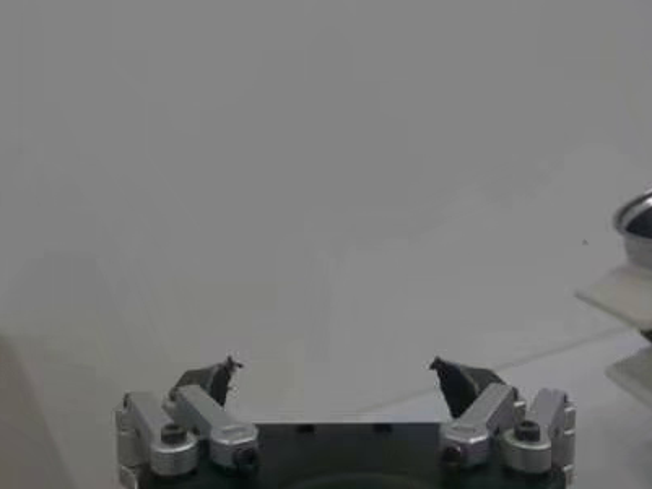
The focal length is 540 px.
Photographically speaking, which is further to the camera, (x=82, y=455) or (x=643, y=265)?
(x=82, y=455)

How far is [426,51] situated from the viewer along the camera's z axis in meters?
0.65

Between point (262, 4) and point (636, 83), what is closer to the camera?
point (262, 4)

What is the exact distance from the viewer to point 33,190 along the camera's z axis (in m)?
0.63

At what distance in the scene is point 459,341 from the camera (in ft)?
2.35

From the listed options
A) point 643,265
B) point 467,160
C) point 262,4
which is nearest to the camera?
point 643,265

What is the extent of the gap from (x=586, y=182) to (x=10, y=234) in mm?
726

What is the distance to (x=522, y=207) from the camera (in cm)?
69.6

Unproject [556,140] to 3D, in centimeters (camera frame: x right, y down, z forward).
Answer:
(29.2, -13.1, 68.6)

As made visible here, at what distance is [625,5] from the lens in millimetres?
667

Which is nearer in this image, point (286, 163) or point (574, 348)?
point (286, 163)

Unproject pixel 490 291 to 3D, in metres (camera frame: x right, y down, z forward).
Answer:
(0.215, 0.062, 0.709)

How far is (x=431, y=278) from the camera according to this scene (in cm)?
69.8

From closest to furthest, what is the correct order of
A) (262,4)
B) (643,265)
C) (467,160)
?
(643,265), (262,4), (467,160)

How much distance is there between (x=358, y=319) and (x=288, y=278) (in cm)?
10.6

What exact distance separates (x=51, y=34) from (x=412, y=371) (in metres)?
0.61

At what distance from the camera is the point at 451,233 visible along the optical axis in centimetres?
69.1

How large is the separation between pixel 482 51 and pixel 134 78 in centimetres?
42.0

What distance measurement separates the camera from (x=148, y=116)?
0.63m

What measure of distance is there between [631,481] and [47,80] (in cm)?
72.3

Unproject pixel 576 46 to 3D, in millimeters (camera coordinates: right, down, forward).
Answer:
(309, -245, 669)

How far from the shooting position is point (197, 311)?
67.3cm

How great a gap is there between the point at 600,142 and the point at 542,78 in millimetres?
114
